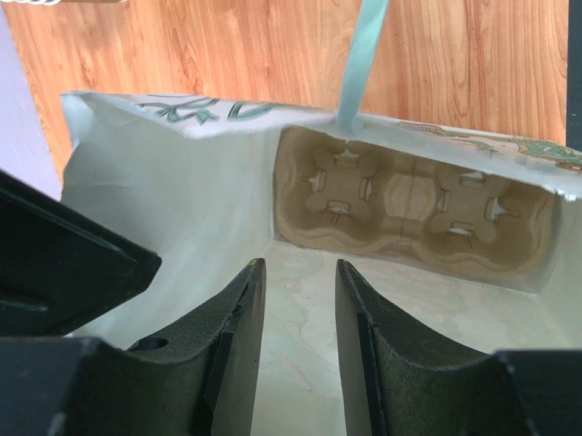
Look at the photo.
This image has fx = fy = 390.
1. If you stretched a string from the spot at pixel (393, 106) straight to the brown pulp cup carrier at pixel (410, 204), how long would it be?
approx. 10.5 centimeters
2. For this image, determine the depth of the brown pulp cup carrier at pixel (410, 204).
approx. 30.7 centimeters
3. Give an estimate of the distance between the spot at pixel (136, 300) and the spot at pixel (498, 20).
approx. 32.4 centimeters
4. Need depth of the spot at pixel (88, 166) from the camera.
approx. 11.2 centimeters
